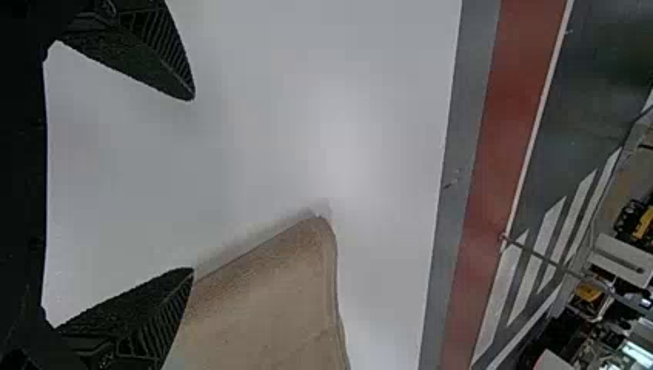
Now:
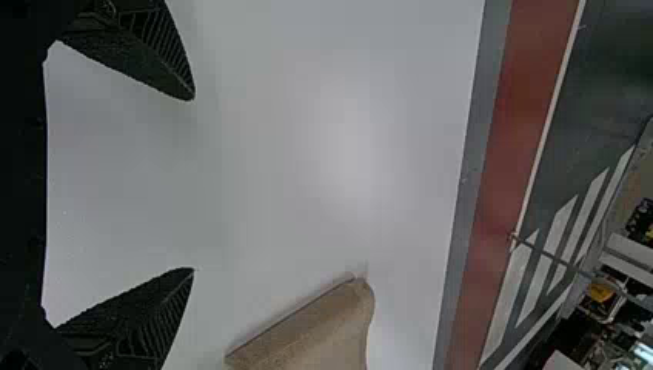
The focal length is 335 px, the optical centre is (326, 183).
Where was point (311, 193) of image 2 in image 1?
[294, 189]
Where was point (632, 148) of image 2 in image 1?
[619, 150]
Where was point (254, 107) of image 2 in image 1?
[237, 106]
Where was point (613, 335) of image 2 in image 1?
[602, 333]
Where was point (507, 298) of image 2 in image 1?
[498, 297]
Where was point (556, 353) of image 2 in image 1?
[546, 352]
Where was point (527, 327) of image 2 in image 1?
[518, 326]
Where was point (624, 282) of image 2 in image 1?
[612, 282]
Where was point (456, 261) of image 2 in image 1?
[447, 261]
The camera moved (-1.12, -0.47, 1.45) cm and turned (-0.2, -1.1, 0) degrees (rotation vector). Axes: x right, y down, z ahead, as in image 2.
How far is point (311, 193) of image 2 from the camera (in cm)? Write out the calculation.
In image 1: (294, 189)
Lens distortion: small
With the camera's turn undone = (294, 189) rotated by (0.2, 1.1, 0) degrees = (300, 188)
Parallax in x = 300 - 311 = -11 px
Pixels from centre = 300 - 326 = -26 px
Depth = (focal length × move right - pixels from centre × move ahead) / parallax = (335 × (-1.12) - (-26) × 1.45) / (-11) = (-375.2 - (-37.7)) / (-11) = -337.5 / (-11) = 30.7 cm
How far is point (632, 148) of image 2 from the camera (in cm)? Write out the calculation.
In image 1: (619, 150)
Lens distortion: small
With the camera's turn undone = (619, 150) rotated by (0.2, 1.1, 0) degrees = (631, 148)
Parallax in x = 631 - 632 = -1 px, too small to triangulate
Depth by eye ≈ 490.1 cm
